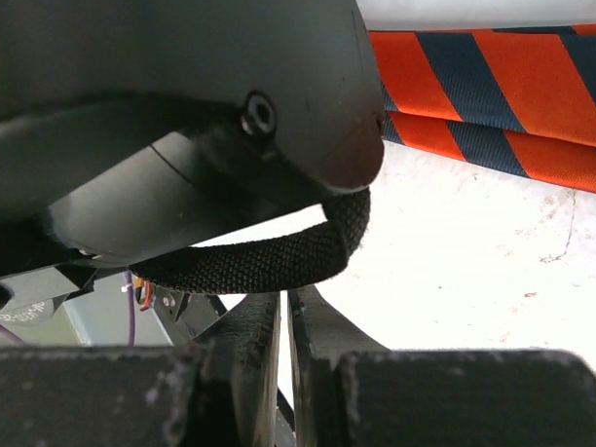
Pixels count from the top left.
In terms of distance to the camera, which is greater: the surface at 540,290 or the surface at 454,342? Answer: The surface at 454,342.
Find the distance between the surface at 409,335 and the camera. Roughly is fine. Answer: 24 centimetres.
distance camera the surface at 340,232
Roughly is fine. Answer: 10 centimetres.
